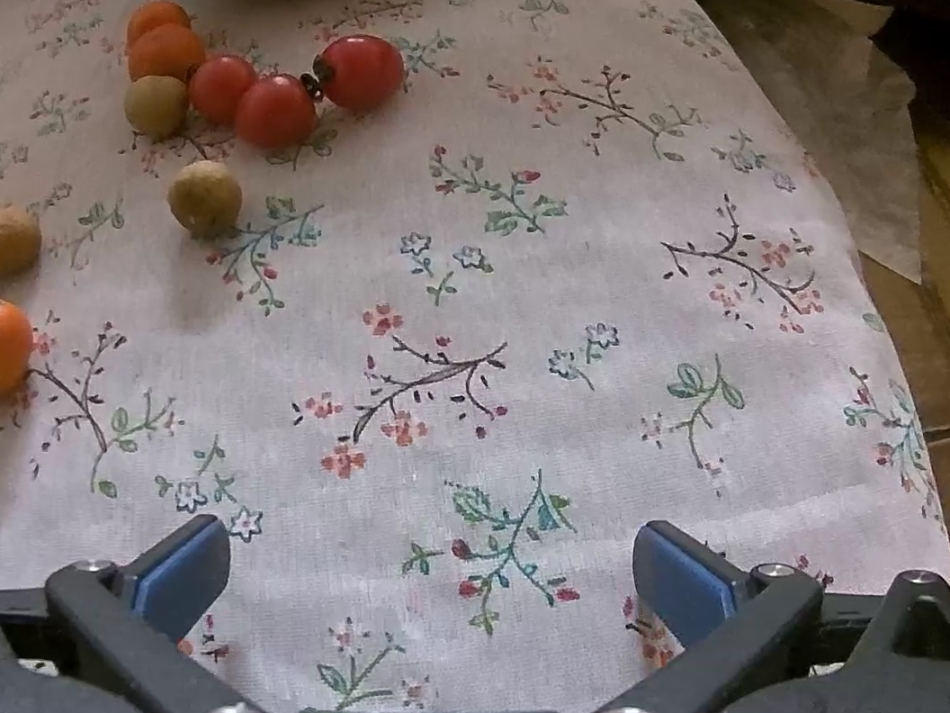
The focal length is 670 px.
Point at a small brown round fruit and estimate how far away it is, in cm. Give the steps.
Pixel: (204, 194)
Opposite edges: (181, 225), (232, 174)
Apparent size = √((232 − 181)² + (225 − 174)²) = 72 px
True size ≈ 2.4 cm
Depth = focal length × true size ÷ apparent size = 670 × 2.4 ÷ 72 = 22.3 cm
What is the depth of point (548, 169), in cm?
22.6
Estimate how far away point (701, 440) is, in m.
0.172
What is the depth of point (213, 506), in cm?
17.4
